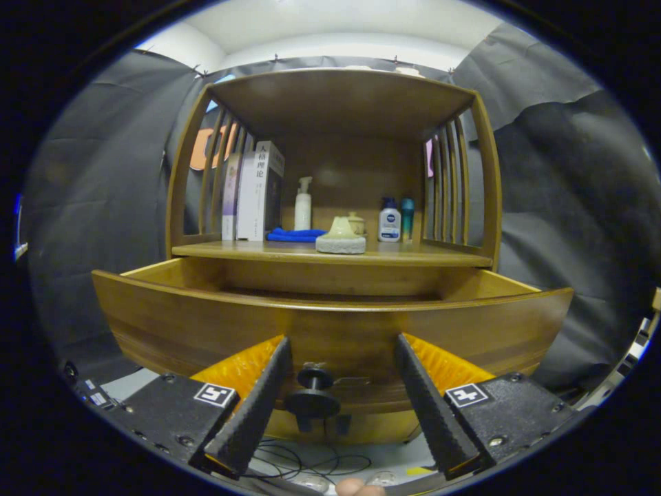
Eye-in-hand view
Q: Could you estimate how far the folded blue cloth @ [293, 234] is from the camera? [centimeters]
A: Around 49.0 cm.
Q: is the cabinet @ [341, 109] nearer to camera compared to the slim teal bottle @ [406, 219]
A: Yes.
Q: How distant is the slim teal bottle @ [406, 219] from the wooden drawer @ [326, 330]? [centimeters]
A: Around 53.8 cm.
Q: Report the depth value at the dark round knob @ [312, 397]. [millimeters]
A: Around 99 mm.
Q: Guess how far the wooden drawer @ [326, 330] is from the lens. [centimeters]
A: Around 13.8 cm.
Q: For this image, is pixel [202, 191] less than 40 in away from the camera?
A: Yes.
